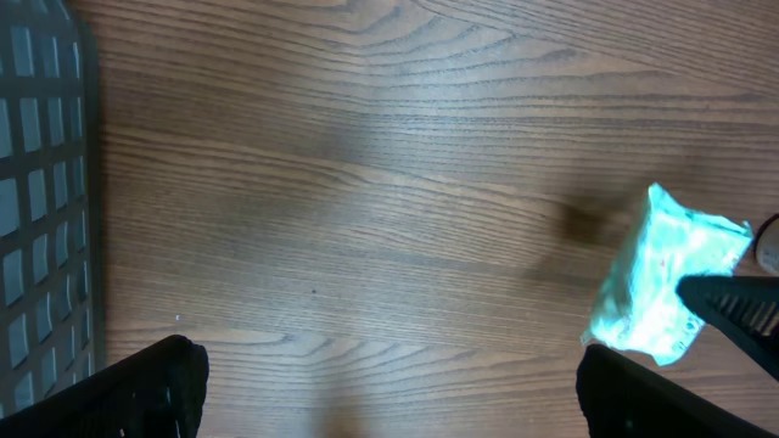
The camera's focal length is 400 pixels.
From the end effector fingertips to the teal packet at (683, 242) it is 25.9 centimeters.
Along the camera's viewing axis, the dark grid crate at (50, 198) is 21.8 centimeters out.
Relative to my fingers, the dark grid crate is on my left.
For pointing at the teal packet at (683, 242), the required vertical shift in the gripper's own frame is down.
